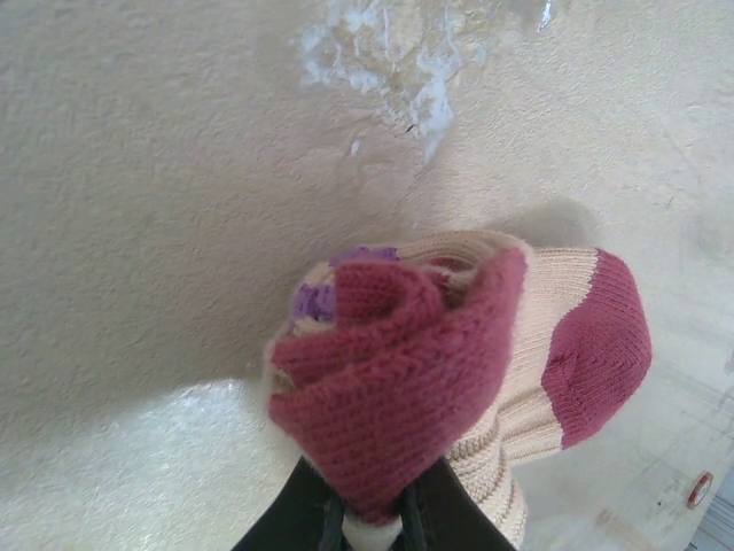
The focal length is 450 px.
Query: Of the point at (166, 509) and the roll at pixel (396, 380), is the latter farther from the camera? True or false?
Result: False
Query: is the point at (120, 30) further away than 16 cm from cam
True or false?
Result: False
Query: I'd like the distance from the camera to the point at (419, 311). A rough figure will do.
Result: About 7 cm
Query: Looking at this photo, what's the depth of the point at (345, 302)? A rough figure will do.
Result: About 8 cm
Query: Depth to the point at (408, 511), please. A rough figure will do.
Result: About 6 cm
